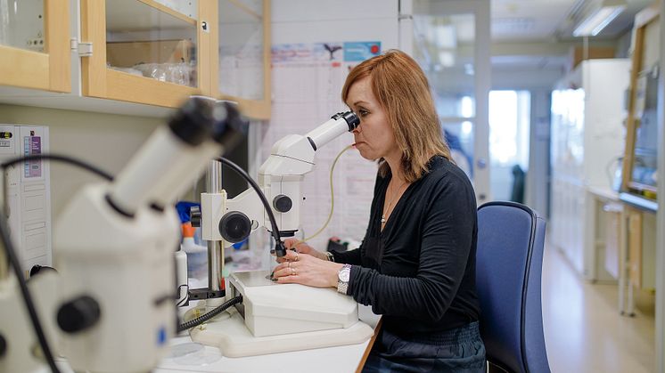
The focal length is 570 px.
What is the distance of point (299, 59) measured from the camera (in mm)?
2467

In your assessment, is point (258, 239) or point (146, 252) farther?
point (258, 239)

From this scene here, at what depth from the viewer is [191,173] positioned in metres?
0.60

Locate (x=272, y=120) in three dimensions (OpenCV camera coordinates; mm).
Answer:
(-263, -288, 2508)

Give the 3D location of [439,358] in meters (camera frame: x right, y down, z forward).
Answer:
(0.26, 0.42, 1.41)

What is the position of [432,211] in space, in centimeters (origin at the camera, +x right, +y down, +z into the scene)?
(24, 6, 140)

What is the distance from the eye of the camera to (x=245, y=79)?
229 centimetres

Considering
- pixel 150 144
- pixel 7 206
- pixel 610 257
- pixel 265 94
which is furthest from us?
pixel 610 257

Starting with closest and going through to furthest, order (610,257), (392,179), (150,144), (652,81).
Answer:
1. (150,144)
2. (392,179)
3. (652,81)
4. (610,257)

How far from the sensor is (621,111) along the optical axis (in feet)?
16.9

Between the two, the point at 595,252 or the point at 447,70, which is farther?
the point at 595,252

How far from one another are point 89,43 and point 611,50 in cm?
591

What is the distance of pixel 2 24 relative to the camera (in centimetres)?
109

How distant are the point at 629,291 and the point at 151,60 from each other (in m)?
3.73

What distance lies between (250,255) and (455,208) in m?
1.23

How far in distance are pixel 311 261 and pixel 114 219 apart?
86 centimetres

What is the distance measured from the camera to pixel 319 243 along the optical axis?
8.09ft

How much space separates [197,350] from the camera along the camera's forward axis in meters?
1.23

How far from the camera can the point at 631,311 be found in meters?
4.05

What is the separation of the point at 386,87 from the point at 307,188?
1.02 meters

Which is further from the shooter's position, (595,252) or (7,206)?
(595,252)

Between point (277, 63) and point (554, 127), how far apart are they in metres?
5.83

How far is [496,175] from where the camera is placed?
9.84 metres
